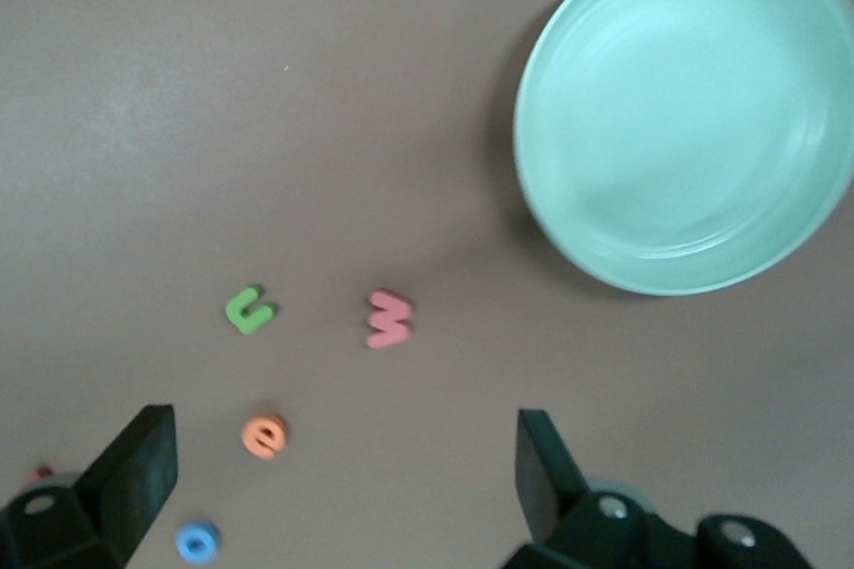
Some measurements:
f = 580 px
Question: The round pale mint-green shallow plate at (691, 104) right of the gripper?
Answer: Yes.

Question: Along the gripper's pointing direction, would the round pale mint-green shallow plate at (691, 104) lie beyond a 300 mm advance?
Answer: No.

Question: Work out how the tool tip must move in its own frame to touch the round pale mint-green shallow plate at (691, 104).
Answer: Right 189 mm, up 101 mm, forward 185 mm.

